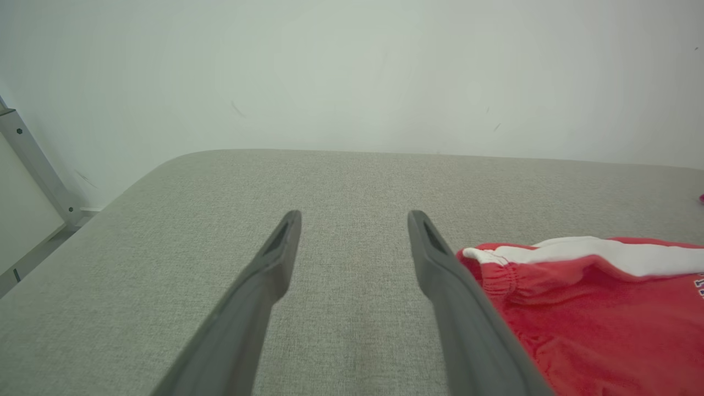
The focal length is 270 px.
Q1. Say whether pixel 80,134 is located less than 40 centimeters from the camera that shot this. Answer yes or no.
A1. no

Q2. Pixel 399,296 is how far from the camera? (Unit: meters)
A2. 0.204 meters

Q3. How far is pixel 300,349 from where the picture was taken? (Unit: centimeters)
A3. 17.5 centimeters

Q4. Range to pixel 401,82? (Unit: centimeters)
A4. 53.0 centimeters

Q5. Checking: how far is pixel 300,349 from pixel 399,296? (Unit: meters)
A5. 0.079 meters

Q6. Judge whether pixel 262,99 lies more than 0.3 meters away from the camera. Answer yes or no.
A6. yes

